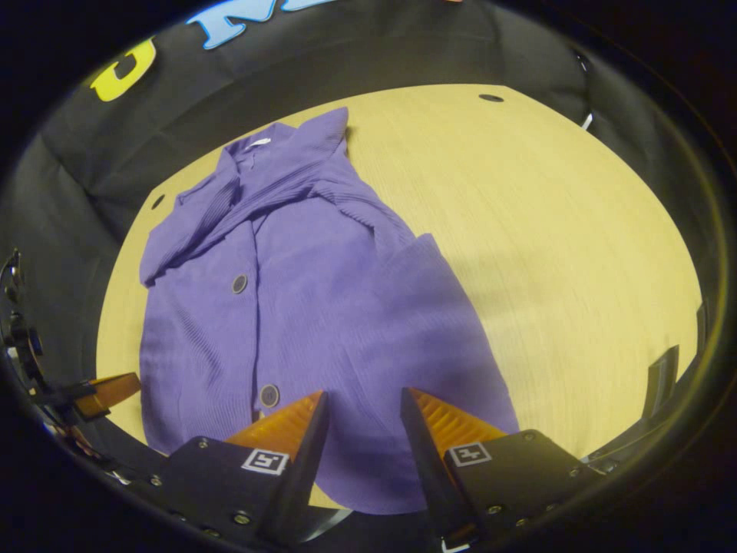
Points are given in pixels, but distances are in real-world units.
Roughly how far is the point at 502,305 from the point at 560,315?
0.050m

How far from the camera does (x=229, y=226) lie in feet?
0.828

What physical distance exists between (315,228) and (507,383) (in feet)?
0.699

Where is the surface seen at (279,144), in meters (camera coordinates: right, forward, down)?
(-0.143, 0.334, -0.248)

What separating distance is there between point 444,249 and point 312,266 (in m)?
0.109

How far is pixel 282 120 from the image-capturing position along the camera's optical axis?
45.8 centimetres

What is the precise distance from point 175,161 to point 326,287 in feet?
2.391

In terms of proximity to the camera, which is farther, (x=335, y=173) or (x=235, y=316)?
(x=335, y=173)

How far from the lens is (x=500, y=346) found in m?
0.144

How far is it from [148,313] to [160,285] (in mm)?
49

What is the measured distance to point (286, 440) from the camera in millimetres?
80

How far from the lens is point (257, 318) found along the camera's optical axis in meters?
0.192

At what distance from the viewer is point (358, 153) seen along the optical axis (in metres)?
0.290

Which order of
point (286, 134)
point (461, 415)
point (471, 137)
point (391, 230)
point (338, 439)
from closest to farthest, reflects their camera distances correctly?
point (461, 415)
point (338, 439)
point (391, 230)
point (471, 137)
point (286, 134)

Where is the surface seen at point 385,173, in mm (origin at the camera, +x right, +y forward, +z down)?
(21, 256, -132)

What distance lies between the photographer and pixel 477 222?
0.196m

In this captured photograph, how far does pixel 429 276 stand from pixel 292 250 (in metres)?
0.127

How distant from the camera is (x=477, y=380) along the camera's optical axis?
12.4cm

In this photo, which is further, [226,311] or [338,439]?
[226,311]

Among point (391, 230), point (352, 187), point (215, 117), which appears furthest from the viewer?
point (215, 117)

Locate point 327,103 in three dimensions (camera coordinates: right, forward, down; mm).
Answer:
(-91, 447, -472)

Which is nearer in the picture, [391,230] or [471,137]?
[391,230]

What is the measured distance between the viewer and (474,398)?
119mm
